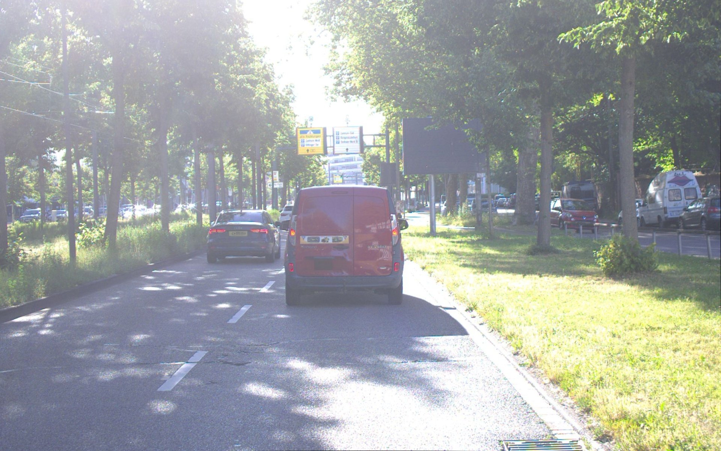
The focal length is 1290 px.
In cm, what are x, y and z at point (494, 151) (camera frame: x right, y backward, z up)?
(452, -4258, 228)

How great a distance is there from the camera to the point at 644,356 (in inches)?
450

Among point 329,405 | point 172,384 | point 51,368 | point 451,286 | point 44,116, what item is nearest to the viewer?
point 329,405

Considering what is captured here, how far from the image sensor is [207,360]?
12687mm

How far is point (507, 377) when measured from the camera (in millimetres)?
11341

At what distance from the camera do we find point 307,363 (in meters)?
12.4

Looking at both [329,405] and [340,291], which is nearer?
[329,405]

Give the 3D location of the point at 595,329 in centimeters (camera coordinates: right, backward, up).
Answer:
(252, -1362, -114)

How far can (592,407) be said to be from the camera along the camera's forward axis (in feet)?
29.9

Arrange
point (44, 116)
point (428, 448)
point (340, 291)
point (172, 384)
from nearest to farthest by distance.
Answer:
point (428, 448)
point (172, 384)
point (340, 291)
point (44, 116)

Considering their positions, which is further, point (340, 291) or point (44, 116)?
point (44, 116)

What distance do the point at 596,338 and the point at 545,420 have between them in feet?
12.5

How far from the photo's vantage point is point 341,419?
919cm

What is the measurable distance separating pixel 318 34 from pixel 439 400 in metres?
47.0

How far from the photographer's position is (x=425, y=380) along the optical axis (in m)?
11.4

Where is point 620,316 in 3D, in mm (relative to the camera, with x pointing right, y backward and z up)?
(3050, -14937, -1102)

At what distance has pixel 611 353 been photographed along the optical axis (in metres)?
11.9

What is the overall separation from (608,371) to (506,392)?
2.81 feet

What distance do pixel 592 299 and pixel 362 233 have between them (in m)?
3.34

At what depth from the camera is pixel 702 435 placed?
7679mm

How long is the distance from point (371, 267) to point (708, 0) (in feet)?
24.0

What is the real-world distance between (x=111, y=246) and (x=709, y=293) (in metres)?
16.1

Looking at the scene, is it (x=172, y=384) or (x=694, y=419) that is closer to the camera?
(x=694, y=419)
